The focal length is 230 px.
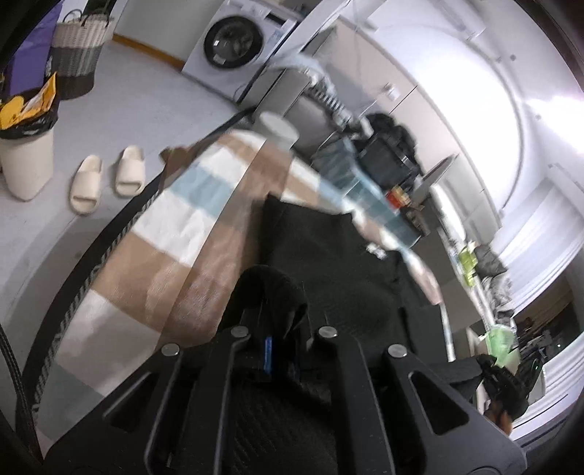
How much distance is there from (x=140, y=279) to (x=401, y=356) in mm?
196

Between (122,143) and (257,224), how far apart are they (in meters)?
1.099

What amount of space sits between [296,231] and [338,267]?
84 millimetres

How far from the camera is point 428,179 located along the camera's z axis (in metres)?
2.714

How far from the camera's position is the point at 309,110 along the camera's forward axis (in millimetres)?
1769

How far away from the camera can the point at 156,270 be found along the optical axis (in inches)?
7.07

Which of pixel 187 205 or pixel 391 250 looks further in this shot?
pixel 391 250

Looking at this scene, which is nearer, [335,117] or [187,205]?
[187,205]

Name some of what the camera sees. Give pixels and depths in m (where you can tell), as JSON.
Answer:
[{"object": "white bin", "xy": [278, 132], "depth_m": 1.412}, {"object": "washing machine", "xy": [237, 44], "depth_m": 1.472}, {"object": "pale bin", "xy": [26, 164]}, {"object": "checked cloth", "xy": [183, 227], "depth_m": 0.225}, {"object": "woven basket", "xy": [79, 51]}, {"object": "black garment", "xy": [339, 263], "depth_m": 0.328}]

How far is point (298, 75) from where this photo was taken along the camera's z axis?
5.002ft

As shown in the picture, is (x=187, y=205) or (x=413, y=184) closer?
(x=187, y=205)

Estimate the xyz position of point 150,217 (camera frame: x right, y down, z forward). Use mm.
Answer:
(-141, -15, 206)

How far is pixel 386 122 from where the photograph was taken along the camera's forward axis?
210.2 centimetres

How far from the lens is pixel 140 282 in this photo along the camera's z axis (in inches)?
6.45

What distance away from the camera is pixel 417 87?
1.950 metres

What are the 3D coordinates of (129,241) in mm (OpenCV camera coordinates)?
(-148, 9, 177)

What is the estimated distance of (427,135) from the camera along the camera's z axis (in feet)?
7.664

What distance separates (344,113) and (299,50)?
2.352 ft
